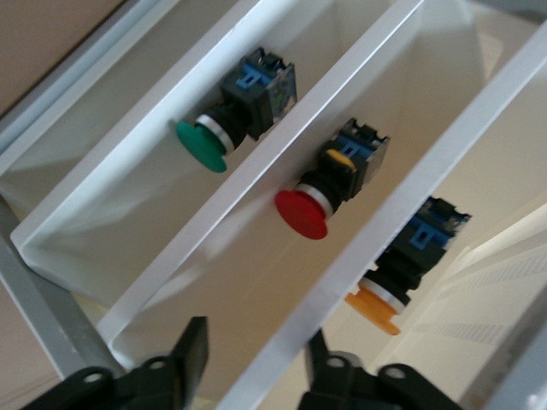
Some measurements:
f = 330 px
1. To aim at the orange-yellow button located at (402, 272), where should the TCP go, across and up or down?
right: 8.7cm and up: 2.0cm
2. Depth of the orange-yellow button located at (402, 272) from the viewer?
19.9cm
